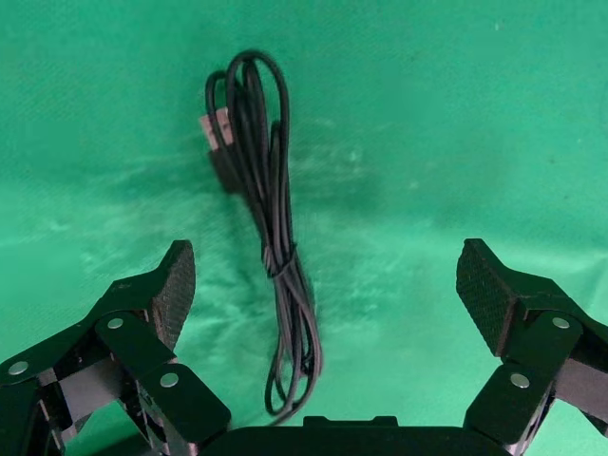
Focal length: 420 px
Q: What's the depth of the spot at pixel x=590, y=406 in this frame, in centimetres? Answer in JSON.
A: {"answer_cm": 9.8}
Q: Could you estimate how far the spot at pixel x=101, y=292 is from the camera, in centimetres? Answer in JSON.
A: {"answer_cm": 17.1}
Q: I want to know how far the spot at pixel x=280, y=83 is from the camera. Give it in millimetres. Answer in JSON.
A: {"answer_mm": 155}
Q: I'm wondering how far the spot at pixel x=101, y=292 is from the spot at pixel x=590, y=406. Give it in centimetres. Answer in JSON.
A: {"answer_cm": 17.0}
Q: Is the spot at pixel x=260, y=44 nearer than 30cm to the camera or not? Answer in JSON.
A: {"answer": true}
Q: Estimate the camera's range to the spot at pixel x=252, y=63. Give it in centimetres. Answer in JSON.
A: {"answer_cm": 15.1}
